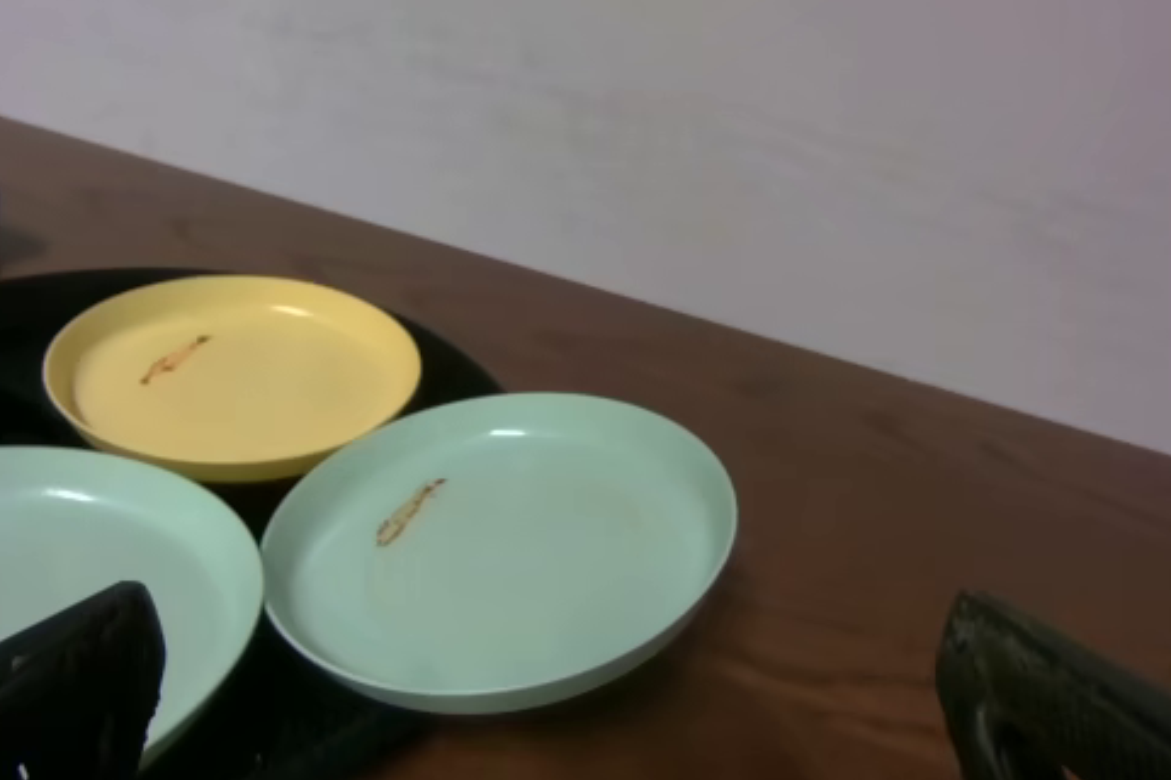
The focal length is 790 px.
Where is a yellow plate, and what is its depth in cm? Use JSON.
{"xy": [219, 372], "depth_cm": 42.7}
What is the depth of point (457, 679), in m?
0.269
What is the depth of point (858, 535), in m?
0.409
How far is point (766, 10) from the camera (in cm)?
52.3
